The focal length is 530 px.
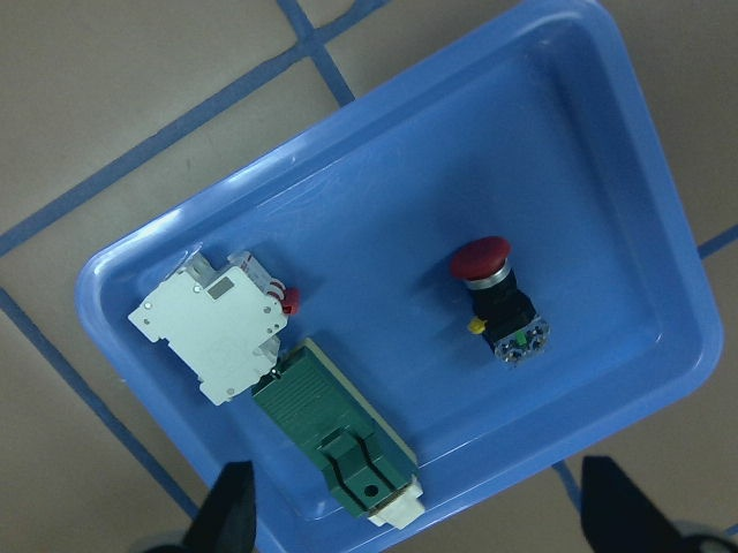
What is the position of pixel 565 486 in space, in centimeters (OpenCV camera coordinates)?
(14.6, 15.7, 40.4)

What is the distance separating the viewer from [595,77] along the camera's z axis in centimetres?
26.9

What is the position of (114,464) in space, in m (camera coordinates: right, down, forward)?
(-0.168, 0.122, 0.348)

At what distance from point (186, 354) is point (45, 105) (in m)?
0.146

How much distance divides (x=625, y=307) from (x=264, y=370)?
23.2cm

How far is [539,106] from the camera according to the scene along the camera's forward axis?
0.303 metres

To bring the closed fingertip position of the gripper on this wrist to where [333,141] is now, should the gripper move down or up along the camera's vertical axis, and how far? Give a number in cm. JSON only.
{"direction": "up", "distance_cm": 12.6}

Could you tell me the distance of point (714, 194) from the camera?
335mm

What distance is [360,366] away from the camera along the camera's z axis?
1.136 feet

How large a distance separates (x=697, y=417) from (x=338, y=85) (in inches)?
13.74

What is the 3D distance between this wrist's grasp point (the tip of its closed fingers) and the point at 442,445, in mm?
225

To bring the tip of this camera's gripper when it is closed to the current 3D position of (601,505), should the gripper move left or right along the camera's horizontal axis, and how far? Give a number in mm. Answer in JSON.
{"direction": "right", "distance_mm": 44}

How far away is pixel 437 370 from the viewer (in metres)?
0.354

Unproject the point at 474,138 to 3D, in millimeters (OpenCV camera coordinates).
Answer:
(58, -80, 305)

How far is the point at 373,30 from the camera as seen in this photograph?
0.279m

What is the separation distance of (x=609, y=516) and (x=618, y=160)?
0.216 metres

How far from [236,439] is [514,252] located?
208 mm

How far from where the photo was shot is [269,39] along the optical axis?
27.4 cm

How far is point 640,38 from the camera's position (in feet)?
0.972

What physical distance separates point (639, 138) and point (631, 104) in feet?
0.060

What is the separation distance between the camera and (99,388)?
32.6cm

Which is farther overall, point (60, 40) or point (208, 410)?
point (208, 410)

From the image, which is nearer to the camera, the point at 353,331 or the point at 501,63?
the point at 501,63

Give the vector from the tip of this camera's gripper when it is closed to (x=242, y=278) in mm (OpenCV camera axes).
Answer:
(-80, -58, 118)
